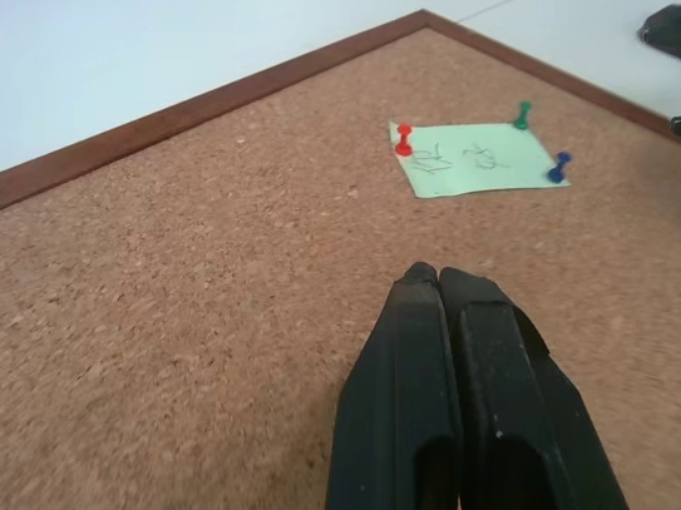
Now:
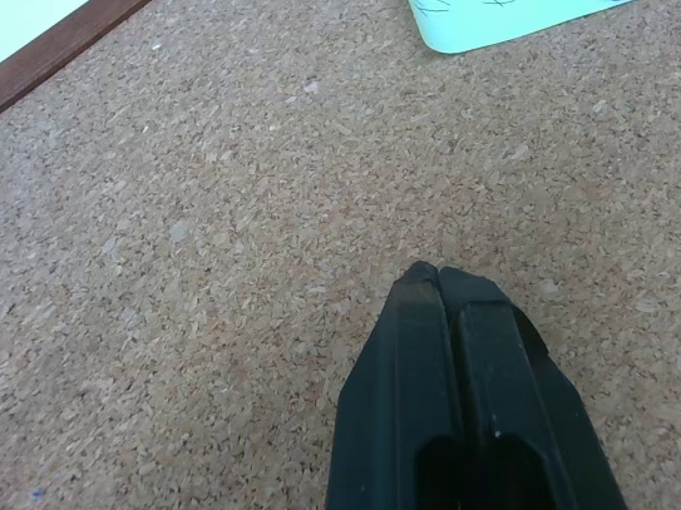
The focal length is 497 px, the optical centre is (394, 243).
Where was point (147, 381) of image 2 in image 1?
[224, 361]
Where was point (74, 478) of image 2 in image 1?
[165, 416]
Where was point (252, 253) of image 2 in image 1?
[305, 292]
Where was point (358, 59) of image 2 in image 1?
[386, 182]
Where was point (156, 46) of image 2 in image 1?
[240, 141]
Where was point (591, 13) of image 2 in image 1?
[539, 187]
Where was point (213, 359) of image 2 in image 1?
[273, 354]
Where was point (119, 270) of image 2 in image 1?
[206, 285]
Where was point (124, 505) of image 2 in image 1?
[203, 439]
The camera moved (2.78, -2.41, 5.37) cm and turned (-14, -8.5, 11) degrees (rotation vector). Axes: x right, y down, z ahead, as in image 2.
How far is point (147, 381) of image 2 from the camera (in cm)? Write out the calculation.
Match in image 1: (224, 361)
Lens distortion: small
Without the rotation = (224, 361) rotated by (14, 8.5, -11) degrees = (319, 257)
Disparity in x = 319 − 147 = 172 px
Pixels from centre = 319 − 394 = -75 px
Depth = (focal length × move right − pixels from centre × move ahead) ÷ disparity = (497 × 2.78 − (-75) × 5.37) ÷ 172 = (1381.66 − (-402.75)) ÷ 172 = 1784.41 ÷ 172 = 10.4 cm
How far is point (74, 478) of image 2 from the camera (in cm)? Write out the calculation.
Match in image 1: (165, 416)
Lens distortion: small
Without the rotation = (165, 416) rotated by (14, 8.5, -11) degrees = (281, 313)
Disparity in x = 281 − 74 = 207 px
Pixels from centre = 281 − 394 = -113 px
Depth = (focal length × move right − pixels from centre × move ahead) ÷ disparity = (497 × 2.78 − (-113) × 5.37) ÷ 207 = (1381.66 − (-606.81)) ÷ 207 = 1988.47 ÷ 207 = 9.6 cm
